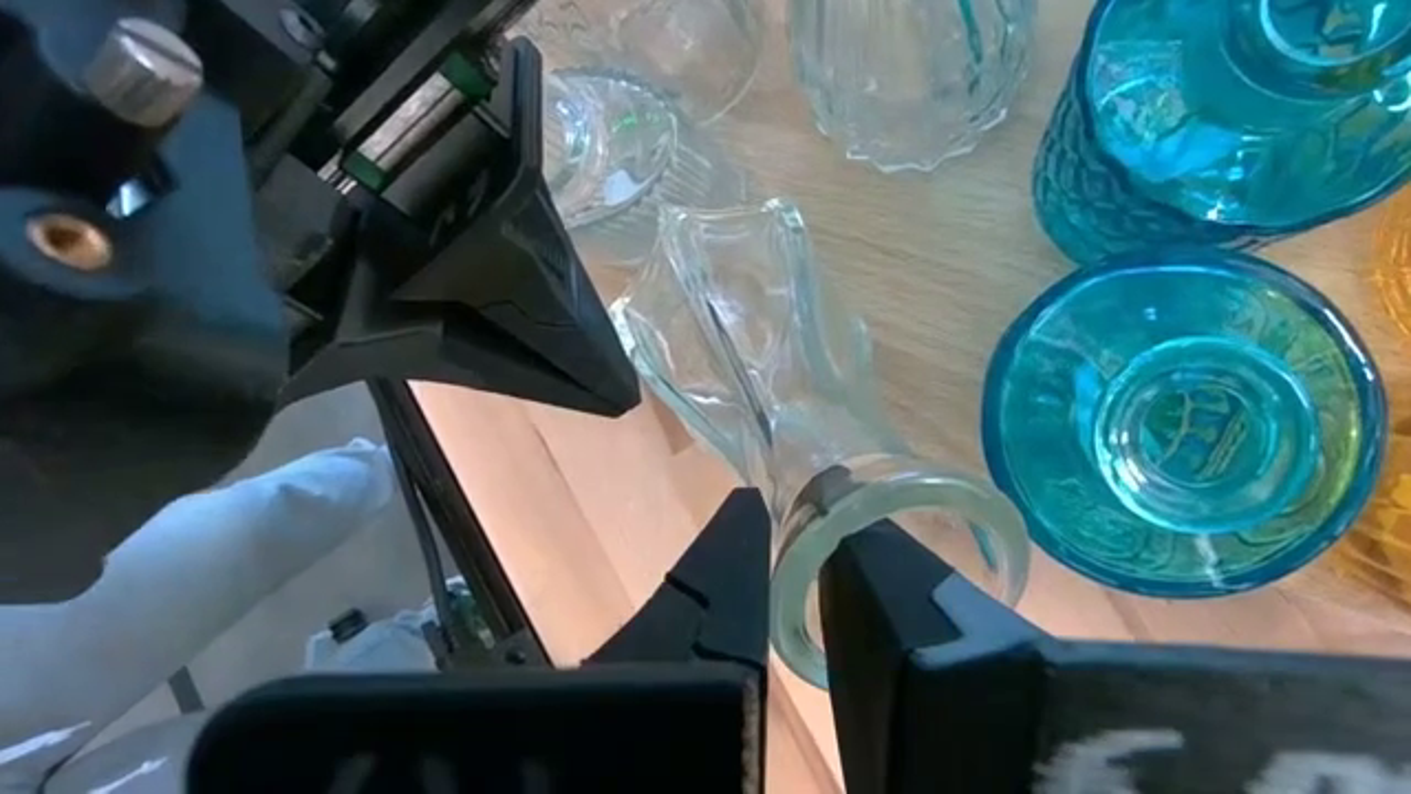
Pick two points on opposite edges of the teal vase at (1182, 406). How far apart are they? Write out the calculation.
Actual size ≈ 6.4 cm
Edges: (1182, 256), (1182, 596)
Apparent size = 596 − 256 = 340 px
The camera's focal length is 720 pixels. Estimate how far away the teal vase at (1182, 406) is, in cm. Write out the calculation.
Depth = focal length × actual size / apparent size = 720 × 6.4 / 340 = 13.6 cm
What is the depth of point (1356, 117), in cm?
11.5
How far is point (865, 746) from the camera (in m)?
0.071
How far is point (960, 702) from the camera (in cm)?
5.0
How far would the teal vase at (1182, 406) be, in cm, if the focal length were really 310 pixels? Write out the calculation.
Depth = focal length × actual size / apparent size = 310 × 6.4 / 340 = 5.8 cm
